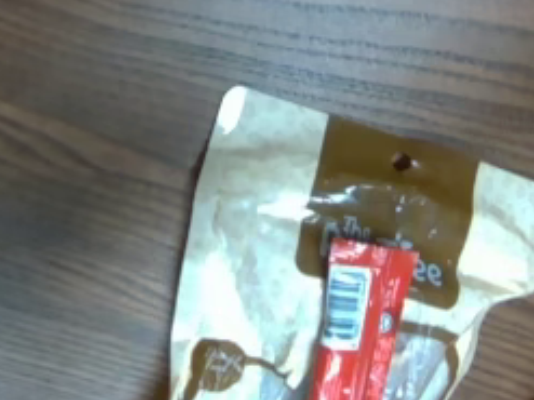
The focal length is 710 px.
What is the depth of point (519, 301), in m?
0.32
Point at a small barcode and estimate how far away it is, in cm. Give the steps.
Position in the image: (346, 295)
Opposite edges: (339, 350), (351, 266)
Size in the image = sqrt((351 - 339)^2 + (350 - 266)^2) = 85 px
Actual size ≈ 3.3 cm
Distance from the camera = focal length * actual size / size in the image = 710 * 3.3 / 85 = 27.6 cm
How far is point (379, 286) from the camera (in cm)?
26.5
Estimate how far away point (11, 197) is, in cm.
27.4
